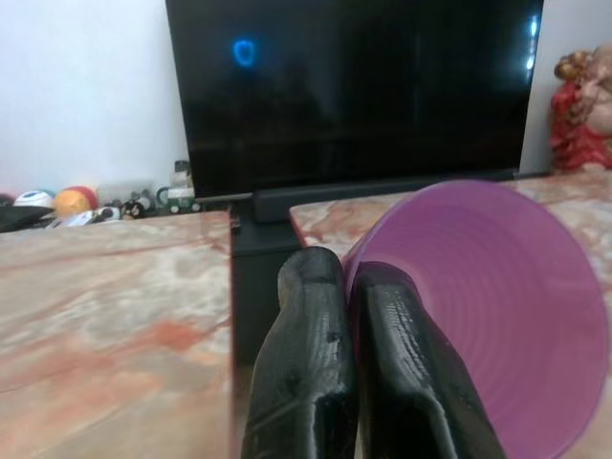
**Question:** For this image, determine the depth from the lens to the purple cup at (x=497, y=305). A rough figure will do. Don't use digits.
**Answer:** Fourteen centimetres.

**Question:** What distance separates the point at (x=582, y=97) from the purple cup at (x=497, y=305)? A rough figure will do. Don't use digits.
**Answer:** One hundred thirty centimetres.

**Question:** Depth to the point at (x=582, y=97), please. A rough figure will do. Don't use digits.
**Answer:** One hundred twelve centimetres.

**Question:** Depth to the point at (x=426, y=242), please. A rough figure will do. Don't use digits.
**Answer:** Fourteen centimetres.

